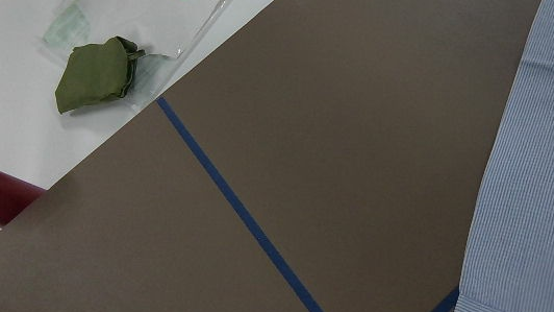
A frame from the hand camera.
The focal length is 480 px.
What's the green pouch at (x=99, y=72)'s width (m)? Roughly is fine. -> 0.12 m
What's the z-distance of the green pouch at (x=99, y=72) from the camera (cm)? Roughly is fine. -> 73 cm
